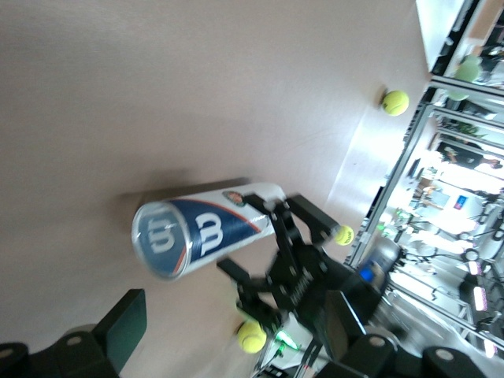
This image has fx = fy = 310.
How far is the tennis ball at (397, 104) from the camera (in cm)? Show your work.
Physical size ≈ 6.8 cm
Edge pixels: (387, 93), (404, 111)
Apparent size = √((404 - 387)² + (111 - 93)²) = 25 px
Depth = focal length × physical size / apparent size = 310 × 6.8 / 25 = 84.3 cm
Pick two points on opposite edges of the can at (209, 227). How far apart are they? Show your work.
Physical size ≈ 6.9 cm
Edge pixels: (203, 193), (216, 259)
Apparent size = √((216 - 203)² + (259 - 193)²) = 67 px
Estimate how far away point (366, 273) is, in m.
0.334
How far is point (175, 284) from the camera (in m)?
0.411
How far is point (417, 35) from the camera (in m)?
0.889
